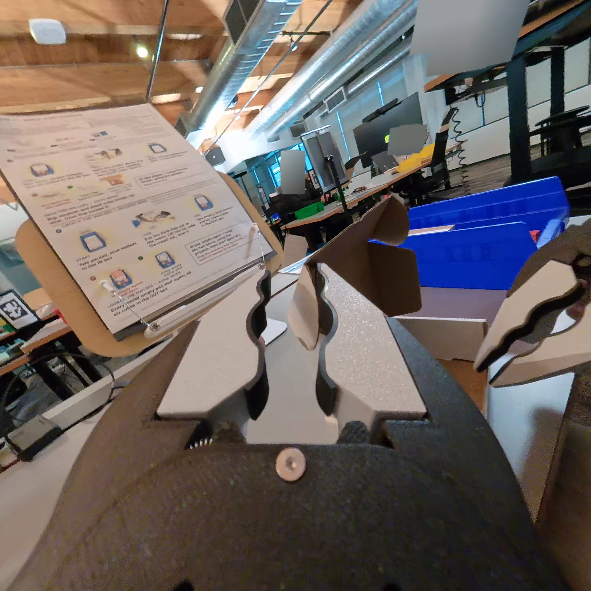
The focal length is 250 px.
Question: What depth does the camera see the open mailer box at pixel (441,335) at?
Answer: ~27.7 centimetres

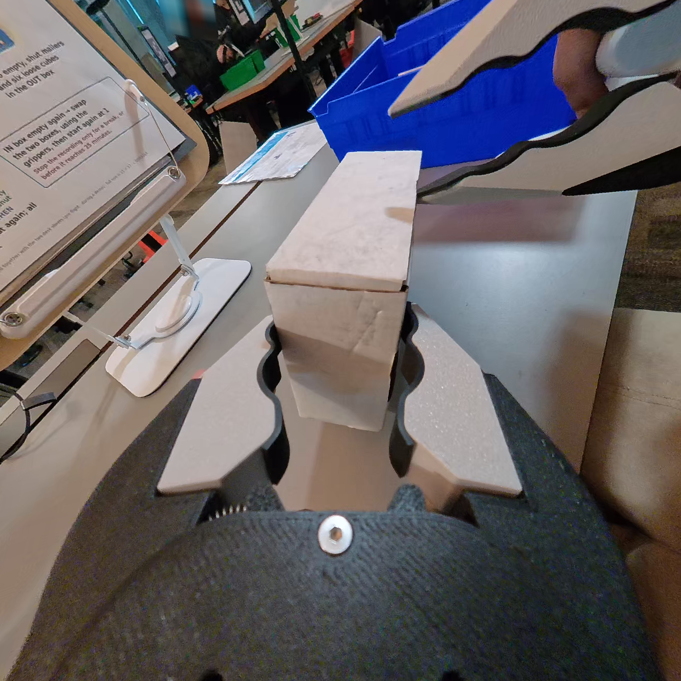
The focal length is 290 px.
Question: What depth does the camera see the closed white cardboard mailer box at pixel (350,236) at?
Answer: ~11.5 centimetres

